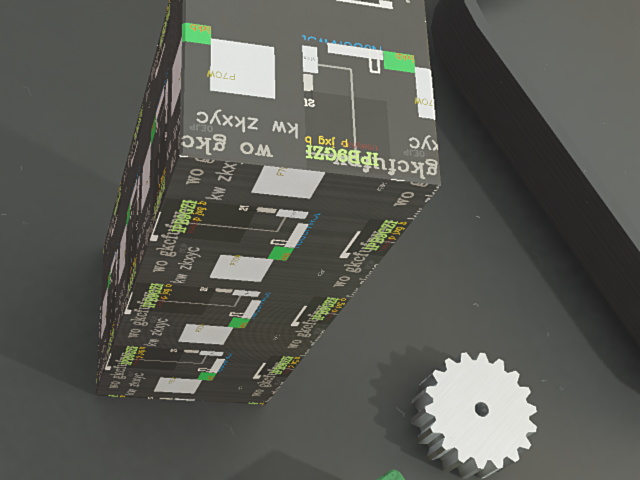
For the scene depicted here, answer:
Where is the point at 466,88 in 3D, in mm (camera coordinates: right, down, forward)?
(75, -77, 571)

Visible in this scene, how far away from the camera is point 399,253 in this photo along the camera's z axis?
524 millimetres

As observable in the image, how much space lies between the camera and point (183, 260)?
339mm

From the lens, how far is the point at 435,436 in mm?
476

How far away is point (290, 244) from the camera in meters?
0.332

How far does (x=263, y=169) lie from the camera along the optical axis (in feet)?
0.953

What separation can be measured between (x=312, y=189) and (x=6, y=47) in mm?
265

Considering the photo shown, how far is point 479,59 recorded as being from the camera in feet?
1.815

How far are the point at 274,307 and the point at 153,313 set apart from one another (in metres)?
0.041

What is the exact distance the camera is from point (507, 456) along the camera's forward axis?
47.5 centimetres

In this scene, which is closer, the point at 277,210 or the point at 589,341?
the point at 277,210

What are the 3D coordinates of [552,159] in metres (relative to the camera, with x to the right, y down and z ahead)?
(0.111, -0.039, 0.538)

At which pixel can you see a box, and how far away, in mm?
(261,189), 300 mm

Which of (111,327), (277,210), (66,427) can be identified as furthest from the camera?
(66,427)

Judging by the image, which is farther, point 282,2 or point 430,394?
point 430,394

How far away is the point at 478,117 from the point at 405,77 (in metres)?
0.266

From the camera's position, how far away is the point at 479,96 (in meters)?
0.565

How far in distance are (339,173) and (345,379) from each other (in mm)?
211
